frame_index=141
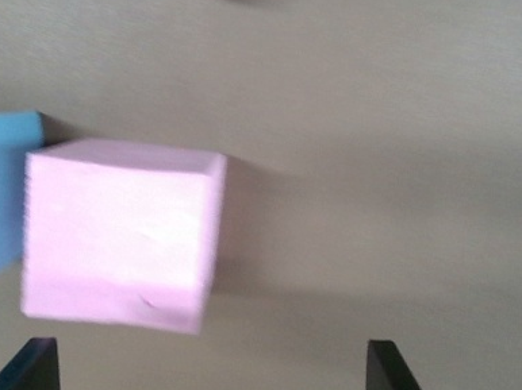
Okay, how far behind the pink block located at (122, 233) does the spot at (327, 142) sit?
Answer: My estimate is 53mm.
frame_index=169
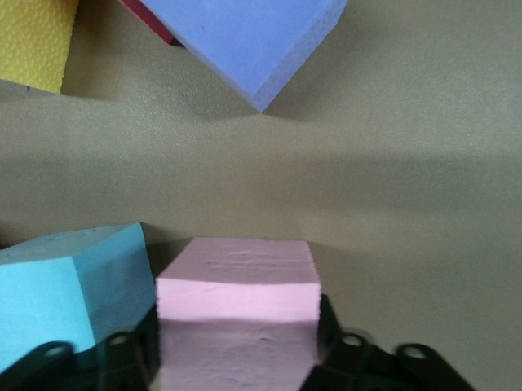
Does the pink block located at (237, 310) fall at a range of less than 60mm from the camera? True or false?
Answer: False
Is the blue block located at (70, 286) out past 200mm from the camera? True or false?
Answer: False
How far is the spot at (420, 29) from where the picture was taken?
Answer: 159mm from the camera.
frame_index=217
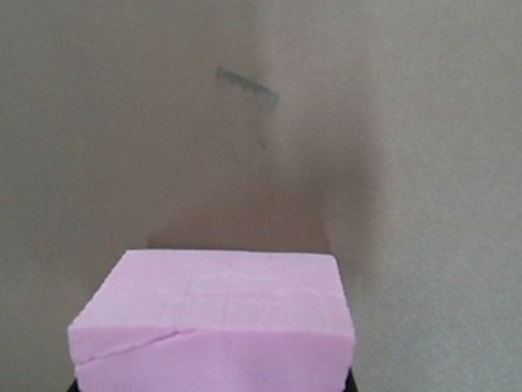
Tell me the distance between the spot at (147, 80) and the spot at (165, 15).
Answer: ~20mm
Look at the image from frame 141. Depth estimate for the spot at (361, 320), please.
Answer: Somewhere near 251mm.
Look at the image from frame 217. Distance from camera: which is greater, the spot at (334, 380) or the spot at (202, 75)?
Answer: I think the spot at (202, 75).
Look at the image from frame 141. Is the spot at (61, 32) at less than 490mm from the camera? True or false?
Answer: True
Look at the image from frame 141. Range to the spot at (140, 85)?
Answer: 230mm from the camera.
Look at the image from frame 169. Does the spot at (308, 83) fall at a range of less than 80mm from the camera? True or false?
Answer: False
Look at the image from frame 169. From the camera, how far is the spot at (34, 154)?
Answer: Maybe 177mm.
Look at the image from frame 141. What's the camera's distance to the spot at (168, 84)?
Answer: It's about 230mm away.
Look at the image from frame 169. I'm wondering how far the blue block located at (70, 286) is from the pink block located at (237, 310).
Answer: Around 67mm, point to point.
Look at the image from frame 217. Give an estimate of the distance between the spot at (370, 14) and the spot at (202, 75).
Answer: Close to 52mm.
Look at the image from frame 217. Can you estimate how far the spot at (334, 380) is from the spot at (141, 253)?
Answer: Best guess: 74mm.
